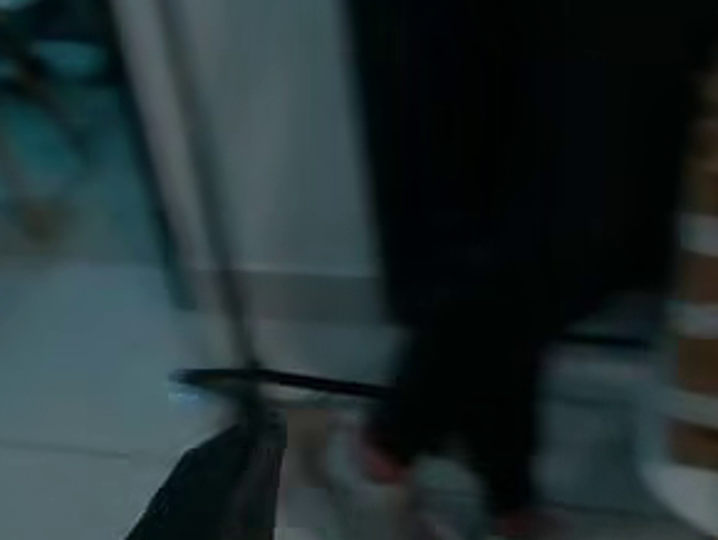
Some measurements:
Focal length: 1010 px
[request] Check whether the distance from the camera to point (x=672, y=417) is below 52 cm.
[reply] No.
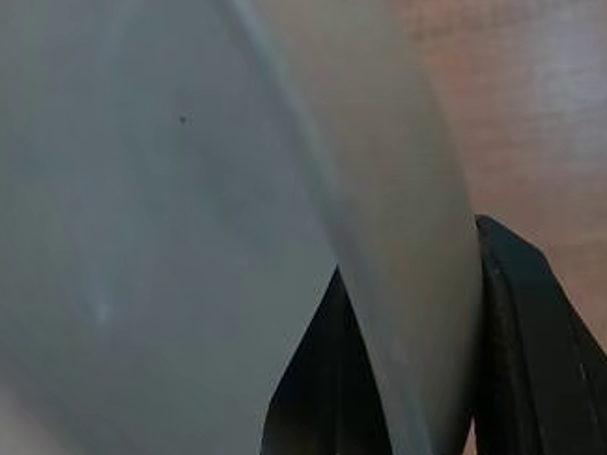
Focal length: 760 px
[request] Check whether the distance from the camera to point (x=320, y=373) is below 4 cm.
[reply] No.
